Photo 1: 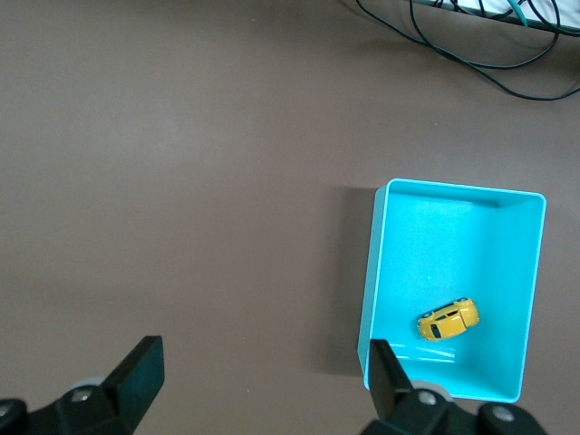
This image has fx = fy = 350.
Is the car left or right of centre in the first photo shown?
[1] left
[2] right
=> [2] right
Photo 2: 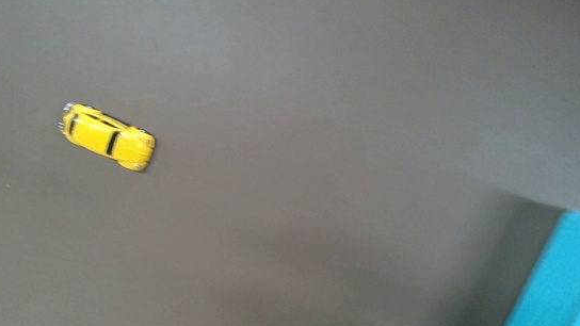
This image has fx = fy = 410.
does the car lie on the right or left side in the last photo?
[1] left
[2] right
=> [1] left
